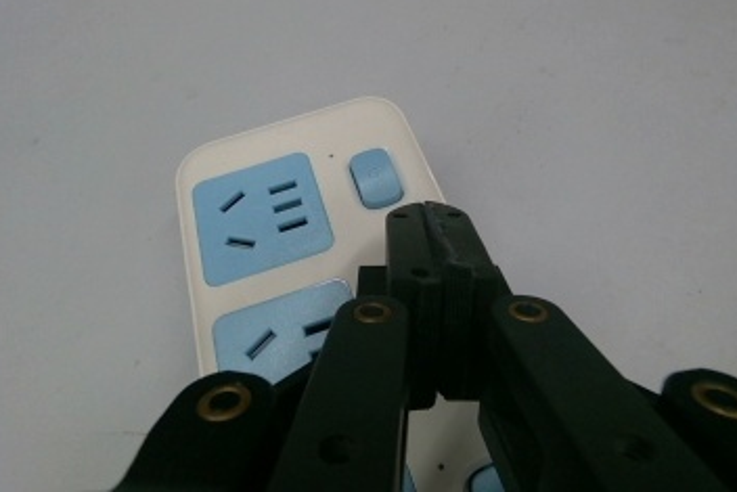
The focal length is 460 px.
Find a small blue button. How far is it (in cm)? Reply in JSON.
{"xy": [373, 174], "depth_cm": 12.6}
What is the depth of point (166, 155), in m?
0.17
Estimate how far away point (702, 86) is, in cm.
17.1
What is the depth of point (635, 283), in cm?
13.8
